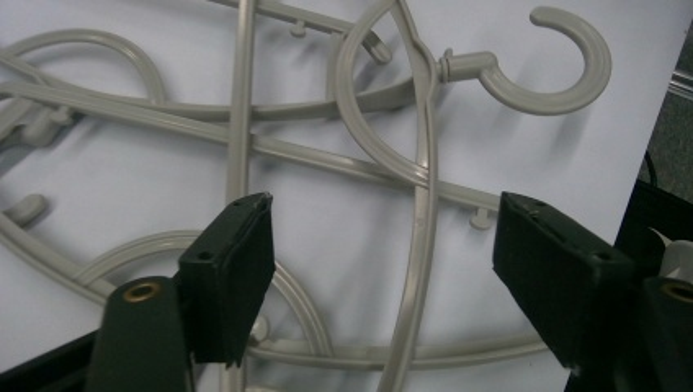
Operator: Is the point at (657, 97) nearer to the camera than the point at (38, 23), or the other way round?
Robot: point at (657, 97)
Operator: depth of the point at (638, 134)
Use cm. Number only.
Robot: 19.6
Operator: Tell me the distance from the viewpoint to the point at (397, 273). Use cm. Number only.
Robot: 16.8
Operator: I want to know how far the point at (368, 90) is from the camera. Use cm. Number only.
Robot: 21.4
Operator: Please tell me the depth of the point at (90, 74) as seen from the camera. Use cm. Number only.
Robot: 22.3
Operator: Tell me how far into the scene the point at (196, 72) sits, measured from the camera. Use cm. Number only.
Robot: 22.3
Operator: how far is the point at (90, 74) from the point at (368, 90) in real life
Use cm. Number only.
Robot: 17.7
